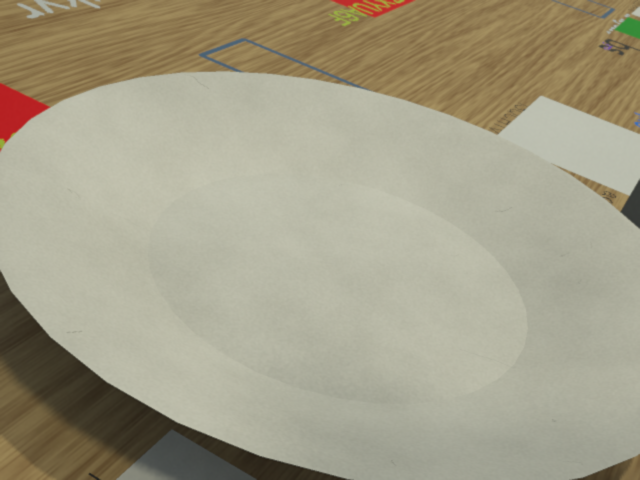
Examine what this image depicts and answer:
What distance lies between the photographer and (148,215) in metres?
0.251

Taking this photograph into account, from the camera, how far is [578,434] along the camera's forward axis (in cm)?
19.4

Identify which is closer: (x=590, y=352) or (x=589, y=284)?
(x=590, y=352)

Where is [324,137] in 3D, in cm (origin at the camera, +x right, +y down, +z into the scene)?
(0.2, -3.4, 30.5)

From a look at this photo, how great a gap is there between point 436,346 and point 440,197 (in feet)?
0.252

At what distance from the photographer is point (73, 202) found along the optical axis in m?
0.234

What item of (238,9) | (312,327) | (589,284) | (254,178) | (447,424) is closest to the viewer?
(447,424)

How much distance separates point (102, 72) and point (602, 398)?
21.5 centimetres

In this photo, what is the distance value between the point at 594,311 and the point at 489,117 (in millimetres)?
152

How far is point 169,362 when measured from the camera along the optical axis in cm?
19.1

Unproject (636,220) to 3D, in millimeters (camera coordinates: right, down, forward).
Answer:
(114, -7, 329)

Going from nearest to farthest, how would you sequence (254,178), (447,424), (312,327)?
(447,424) → (312,327) → (254,178)

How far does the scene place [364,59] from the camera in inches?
16.10

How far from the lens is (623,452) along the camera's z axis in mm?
186

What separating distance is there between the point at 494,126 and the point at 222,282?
18.1 centimetres

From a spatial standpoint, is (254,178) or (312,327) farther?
(254,178)

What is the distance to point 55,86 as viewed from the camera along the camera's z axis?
31.7 centimetres

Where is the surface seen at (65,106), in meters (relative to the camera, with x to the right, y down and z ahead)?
(-0.073, -0.038, 0.261)

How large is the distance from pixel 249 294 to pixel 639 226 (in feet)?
0.534

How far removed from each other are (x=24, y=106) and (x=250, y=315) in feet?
0.414

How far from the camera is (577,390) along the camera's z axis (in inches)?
8.47

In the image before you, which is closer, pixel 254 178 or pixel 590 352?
pixel 590 352

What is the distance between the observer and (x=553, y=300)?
0.840 feet
